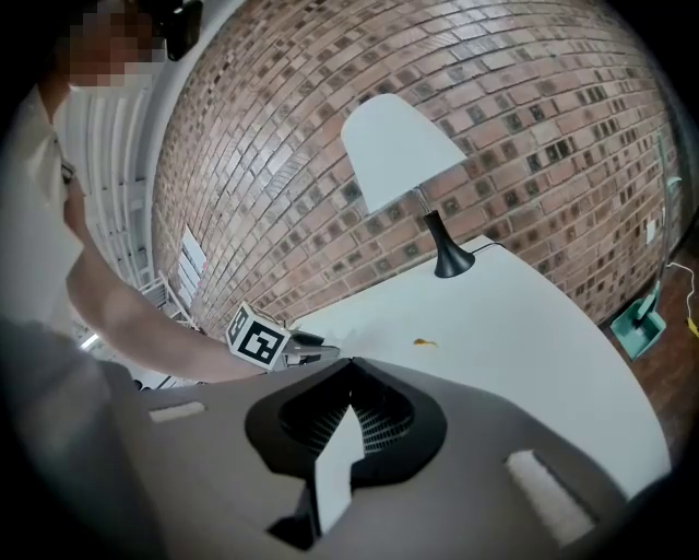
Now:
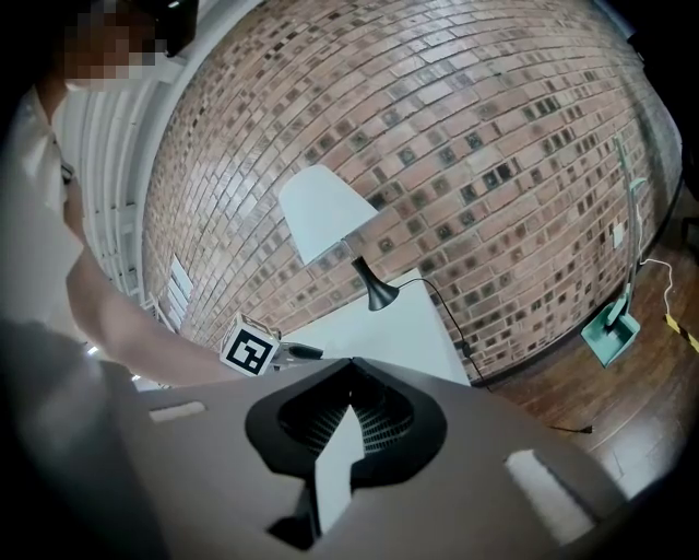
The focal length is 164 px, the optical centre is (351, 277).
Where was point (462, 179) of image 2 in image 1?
[528, 148]
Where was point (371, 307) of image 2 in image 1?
[440, 274]
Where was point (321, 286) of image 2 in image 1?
[366, 252]
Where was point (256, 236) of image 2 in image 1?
[288, 194]
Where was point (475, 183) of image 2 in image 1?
[539, 153]
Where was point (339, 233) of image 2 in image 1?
[439, 165]
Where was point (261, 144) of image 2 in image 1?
[302, 90]
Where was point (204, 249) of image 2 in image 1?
[221, 215]
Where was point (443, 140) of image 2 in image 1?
[510, 106]
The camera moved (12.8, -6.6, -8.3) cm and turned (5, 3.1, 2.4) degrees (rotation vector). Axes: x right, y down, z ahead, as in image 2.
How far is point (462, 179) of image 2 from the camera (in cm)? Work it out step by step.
In image 1: (528, 148)
Lens distortion: too large to triangulate
Estimated depth ≈ 36.2 cm
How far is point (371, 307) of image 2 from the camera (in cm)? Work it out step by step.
In image 1: (440, 274)
Lens distortion: too large to triangulate
Estimated depth ≈ 42.4 cm
